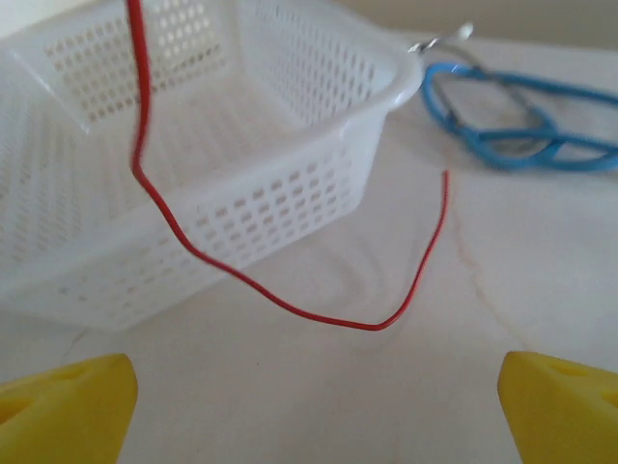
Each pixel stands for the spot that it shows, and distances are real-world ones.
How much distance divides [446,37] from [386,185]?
0.19 m

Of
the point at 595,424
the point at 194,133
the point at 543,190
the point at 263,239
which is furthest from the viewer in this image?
the point at 194,133

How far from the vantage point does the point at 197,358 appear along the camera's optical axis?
0.23 metres

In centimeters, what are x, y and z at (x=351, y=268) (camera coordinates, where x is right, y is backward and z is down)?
(2.7, -24.5, 2.4)

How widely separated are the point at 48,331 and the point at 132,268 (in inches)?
4.98

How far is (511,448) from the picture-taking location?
16.7cm

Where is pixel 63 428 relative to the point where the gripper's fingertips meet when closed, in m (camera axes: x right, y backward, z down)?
(-0.047, 0.024, 0.002)

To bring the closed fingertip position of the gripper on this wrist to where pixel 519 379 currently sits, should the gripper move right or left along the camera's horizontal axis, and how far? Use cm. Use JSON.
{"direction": "right", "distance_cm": 4.6}

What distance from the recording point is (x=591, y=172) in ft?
0.84

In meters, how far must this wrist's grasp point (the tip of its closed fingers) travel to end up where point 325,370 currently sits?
0.12

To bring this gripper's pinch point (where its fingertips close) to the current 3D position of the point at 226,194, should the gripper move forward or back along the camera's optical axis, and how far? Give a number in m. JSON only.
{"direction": "forward", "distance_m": 0.069}

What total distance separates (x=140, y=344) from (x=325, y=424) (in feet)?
0.42

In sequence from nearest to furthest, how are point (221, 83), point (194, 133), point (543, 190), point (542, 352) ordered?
point (542, 352)
point (543, 190)
point (194, 133)
point (221, 83)

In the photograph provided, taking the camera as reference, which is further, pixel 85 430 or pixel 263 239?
pixel 263 239

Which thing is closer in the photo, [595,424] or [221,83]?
[595,424]

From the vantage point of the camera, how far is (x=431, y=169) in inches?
11.30

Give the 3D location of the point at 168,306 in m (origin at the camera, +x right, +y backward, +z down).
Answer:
(-0.092, -0.247, 0.049)

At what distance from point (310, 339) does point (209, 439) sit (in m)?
0.07

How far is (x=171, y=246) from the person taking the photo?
0.19 meters

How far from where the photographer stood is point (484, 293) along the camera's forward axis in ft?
0.71

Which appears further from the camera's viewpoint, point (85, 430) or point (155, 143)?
point (155, 143)

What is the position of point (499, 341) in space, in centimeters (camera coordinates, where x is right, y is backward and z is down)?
(9.9, -19.7, 5.8)

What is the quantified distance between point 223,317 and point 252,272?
0.04 meters

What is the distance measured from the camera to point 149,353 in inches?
9.18

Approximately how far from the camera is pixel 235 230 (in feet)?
0.69

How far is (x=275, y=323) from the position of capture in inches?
9.03

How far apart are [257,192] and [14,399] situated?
0.14 metres
